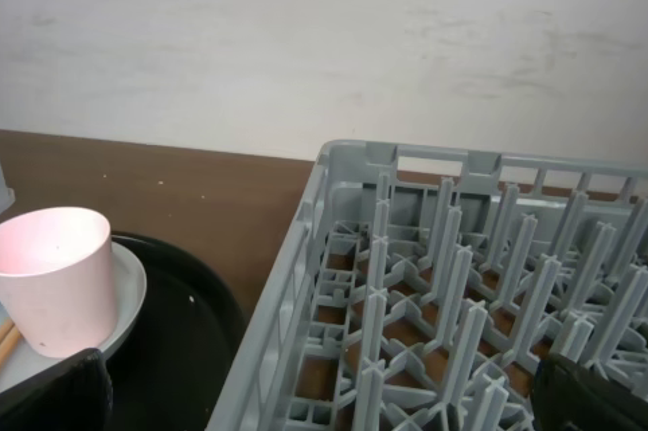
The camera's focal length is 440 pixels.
the pink cup left/right of gripper - Left.
distance from camera to the pink cup - 303 mm.
